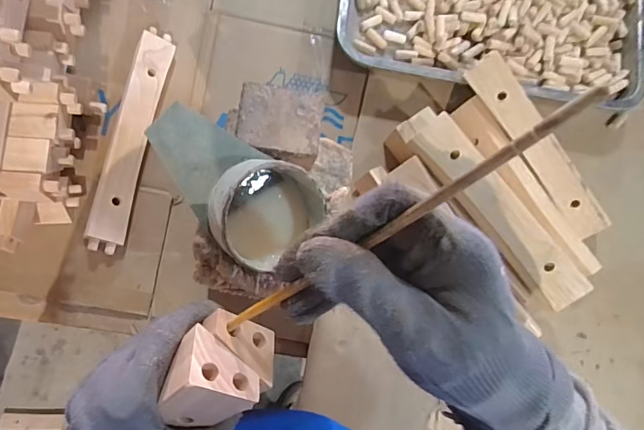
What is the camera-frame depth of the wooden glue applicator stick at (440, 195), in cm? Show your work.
Opposite edges: (229, 331), (605, 89)
Real size parallel to the image plane ≈ 18.7 cm
Size in the image = √((605 - 229)² + (331 - 89)²) = 447 px
Focal length ≈ 430 px
Distance = focal length × real size / size in the image = 430 × 18.7 / 447 = 18.0 cm
